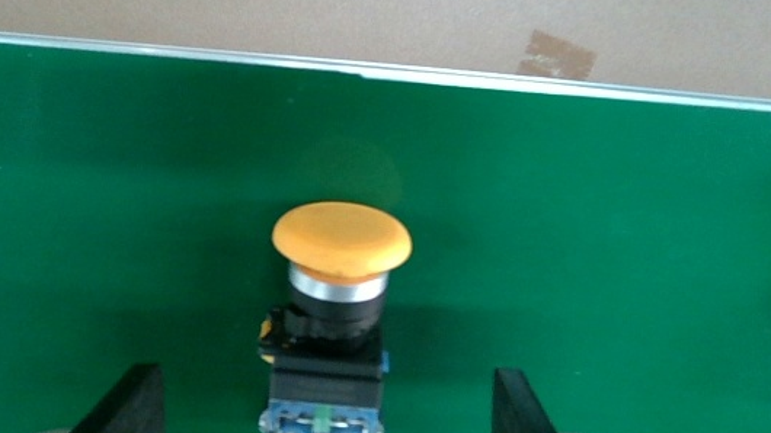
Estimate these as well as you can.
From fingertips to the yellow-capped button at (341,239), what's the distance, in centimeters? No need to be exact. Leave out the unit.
4
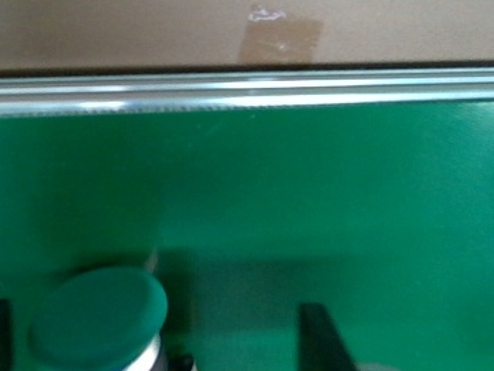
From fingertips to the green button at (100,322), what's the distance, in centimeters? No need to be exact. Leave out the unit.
3
